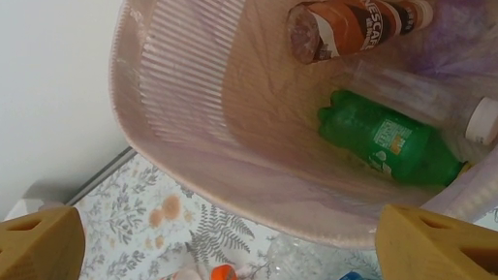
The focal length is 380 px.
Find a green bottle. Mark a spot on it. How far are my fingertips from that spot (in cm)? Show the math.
Where the fingertips would meet: at (230, 225), depth ~ 9.4 cm
Green bottle: at (408, 150), depth ~ 35.8 cm
Ahead = object depth - fingertip depth = 35.8 - 9.4 = 26.4 cm
Right of the fingertips ~ 17.0 cm
Down from the fingertips ~ 2.6 cm
Distance = sqrt(ahead**2 + right**2 + down**2) = sqrt(26.4**2 + 17.0**2 + 2.6**2) = 31.5 cm
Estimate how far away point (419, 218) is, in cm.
8.2
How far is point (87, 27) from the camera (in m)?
0.50
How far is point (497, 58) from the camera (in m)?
0.37
